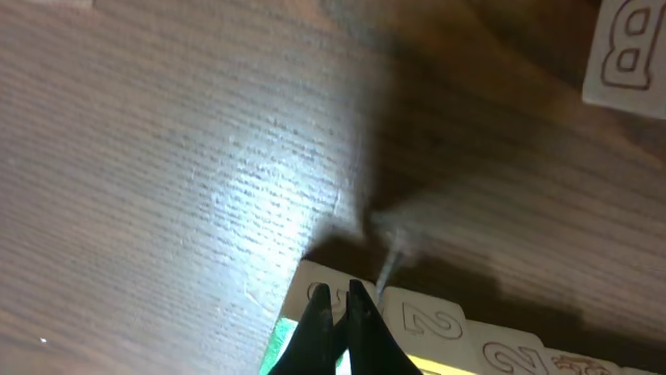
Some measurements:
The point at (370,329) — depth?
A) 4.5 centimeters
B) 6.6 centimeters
B
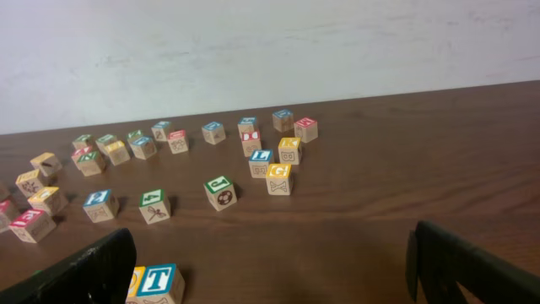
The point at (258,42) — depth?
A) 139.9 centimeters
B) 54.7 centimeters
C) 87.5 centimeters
B
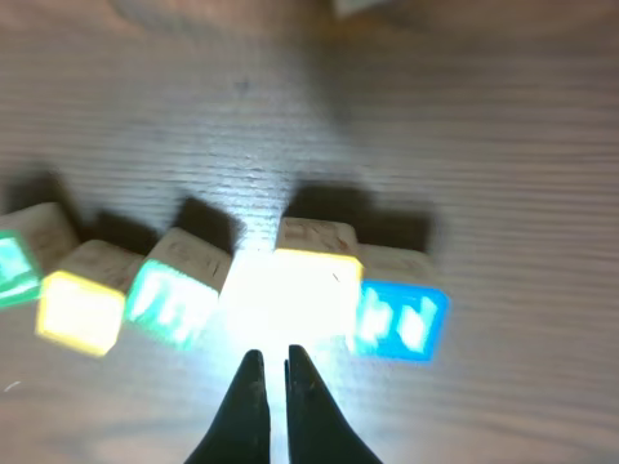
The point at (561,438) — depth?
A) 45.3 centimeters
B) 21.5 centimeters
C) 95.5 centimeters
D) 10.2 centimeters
B
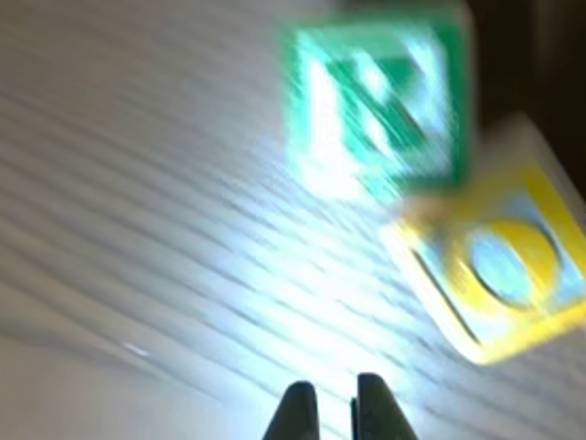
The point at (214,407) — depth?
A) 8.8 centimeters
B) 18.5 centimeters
B
